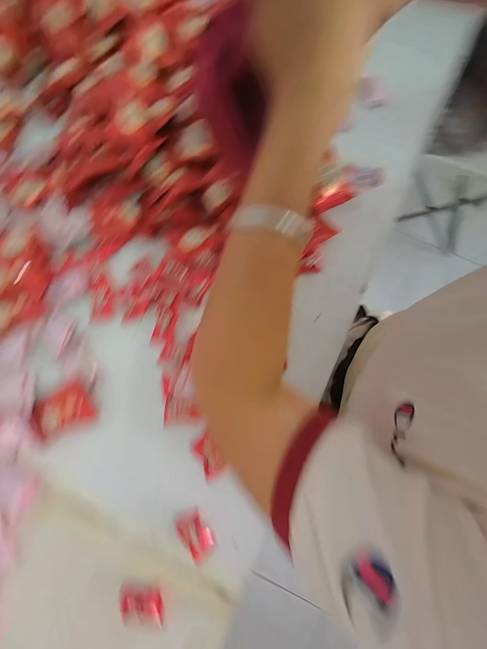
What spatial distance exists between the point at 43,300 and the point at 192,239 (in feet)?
0.621

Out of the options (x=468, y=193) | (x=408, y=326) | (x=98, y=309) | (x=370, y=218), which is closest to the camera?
(x=408, y=326)

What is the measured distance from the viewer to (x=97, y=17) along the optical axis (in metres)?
0.370

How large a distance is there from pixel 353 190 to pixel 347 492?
360 millimetres

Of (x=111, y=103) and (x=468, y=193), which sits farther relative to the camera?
(x=468, y=193)

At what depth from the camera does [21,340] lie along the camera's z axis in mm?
328

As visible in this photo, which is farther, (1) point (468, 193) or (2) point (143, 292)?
(1) point (468, 193)

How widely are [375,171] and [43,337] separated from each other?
0.465 m

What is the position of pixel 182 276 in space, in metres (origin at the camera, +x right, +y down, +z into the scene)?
(-0.074, -0.059, 0.344)

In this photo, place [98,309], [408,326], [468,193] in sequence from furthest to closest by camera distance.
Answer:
[468,193] → [98,309] → [408,326]

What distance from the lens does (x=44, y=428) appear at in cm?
30.9

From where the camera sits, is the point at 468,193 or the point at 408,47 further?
the point at 468,193

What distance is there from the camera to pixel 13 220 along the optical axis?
34.6 centimetres

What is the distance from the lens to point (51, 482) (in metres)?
0.300

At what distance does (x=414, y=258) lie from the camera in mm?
1056

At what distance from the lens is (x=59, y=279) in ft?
1.124

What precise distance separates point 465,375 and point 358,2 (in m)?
0.264

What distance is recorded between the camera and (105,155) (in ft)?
1.121

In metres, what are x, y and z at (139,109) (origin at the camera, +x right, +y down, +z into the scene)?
(-0.124, -0.257, 0.340)

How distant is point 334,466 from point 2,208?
1.492 ft

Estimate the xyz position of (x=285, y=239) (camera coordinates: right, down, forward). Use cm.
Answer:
(2.6, -5.3, 17.6)

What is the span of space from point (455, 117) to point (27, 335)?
0.933m

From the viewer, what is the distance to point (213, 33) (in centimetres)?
21.6
